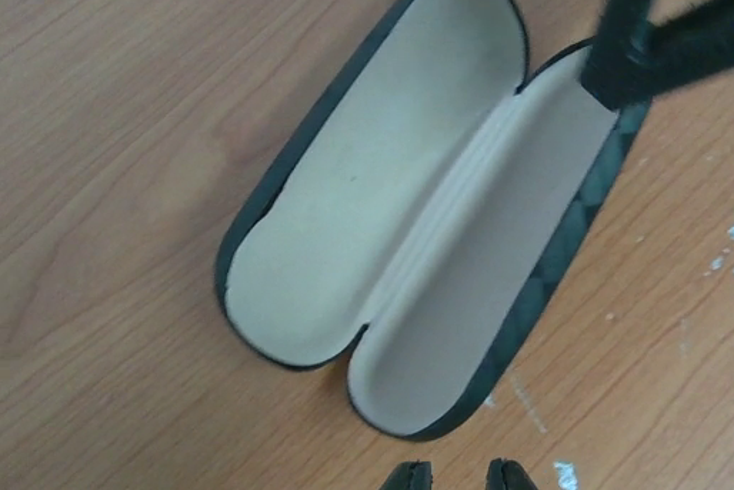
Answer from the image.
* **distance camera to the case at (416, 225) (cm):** 20.6
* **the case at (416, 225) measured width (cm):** 8.9
